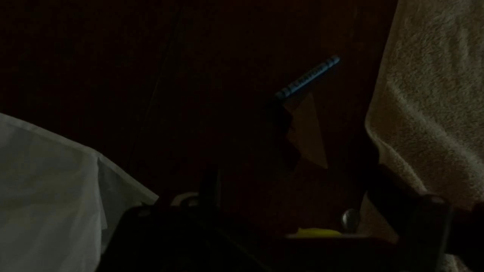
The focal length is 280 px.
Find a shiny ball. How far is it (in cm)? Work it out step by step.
Location: (350, 220)
Edge pixels: (340, 221), (359, 221)
Apparent size = 359 - 340 = 19 px
True size ≈ 1.7 cm
Depth = focal length · true size / apparent size = 280 · 1.7 / 19 = 25.1 cm
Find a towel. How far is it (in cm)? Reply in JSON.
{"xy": [434, 75], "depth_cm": 27.4}
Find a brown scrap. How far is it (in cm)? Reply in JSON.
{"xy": [308, 132], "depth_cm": 21.5}
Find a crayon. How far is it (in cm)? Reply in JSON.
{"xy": [308, 78], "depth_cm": 24.3}
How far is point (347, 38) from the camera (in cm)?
25.9
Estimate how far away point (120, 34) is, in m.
0.210
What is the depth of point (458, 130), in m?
0.272
